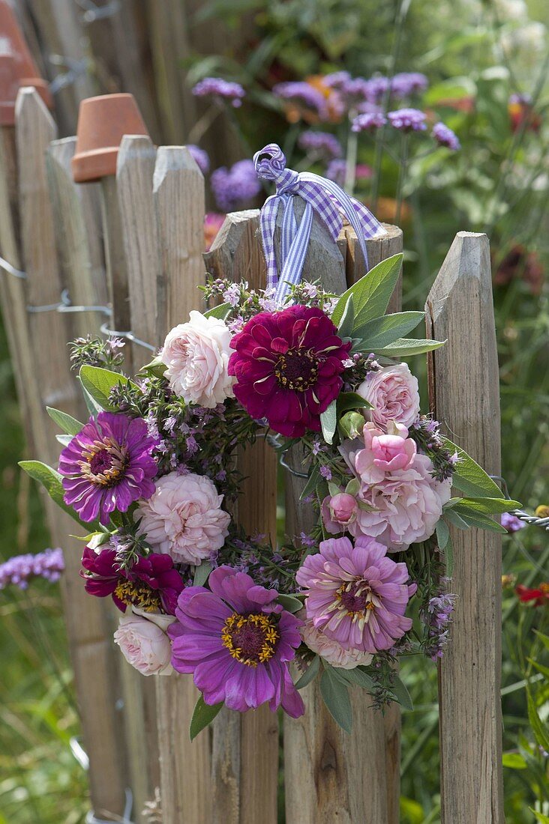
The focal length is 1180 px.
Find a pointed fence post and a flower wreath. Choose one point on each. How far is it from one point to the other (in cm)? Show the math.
Pointed fence post: at (44, 444), depth ≈ 127.2 cm
Flower wreath: at (343, 470), depth ≈ 78.2 cm
Offset in the image plane ≈ 29.4 cm
Depth offset = 127.2 - 78.2 = 49.0 cm
Straight-line distance = √(offset in the image plane² + depth offset²) = √(29.4² + 49.0²) = 57.1 cm
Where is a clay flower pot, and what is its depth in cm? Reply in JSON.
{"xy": [103, 134], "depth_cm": 105.5}
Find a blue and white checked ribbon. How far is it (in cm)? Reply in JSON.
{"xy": [300, 234], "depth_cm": 84.2}
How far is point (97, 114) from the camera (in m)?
1.054
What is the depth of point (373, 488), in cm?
75.9
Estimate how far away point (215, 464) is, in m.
0.846
